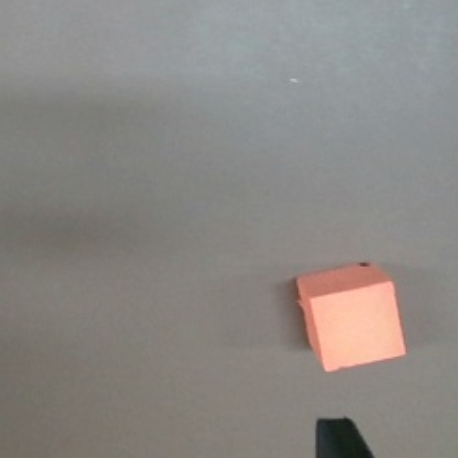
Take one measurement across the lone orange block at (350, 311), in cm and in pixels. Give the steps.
True span ~ 7.5 cm
Edge pixels: (341, 268), (361, 365)
Span in the image = sqrt((361 - 341)**2 + (365 - 268)**2) = 99 px
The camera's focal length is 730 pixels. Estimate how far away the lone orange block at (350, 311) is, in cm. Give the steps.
Distance = focal length * true span / span in the image = 730 * 7.5 / 99 = 55.3 cm
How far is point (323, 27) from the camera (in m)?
0.566
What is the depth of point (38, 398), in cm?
61.8
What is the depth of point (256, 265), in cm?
59.5
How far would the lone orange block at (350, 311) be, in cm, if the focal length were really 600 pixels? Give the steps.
Distance = focal length * true span / span in the image = 600 * 7.5 / 99 = 45.5 cm
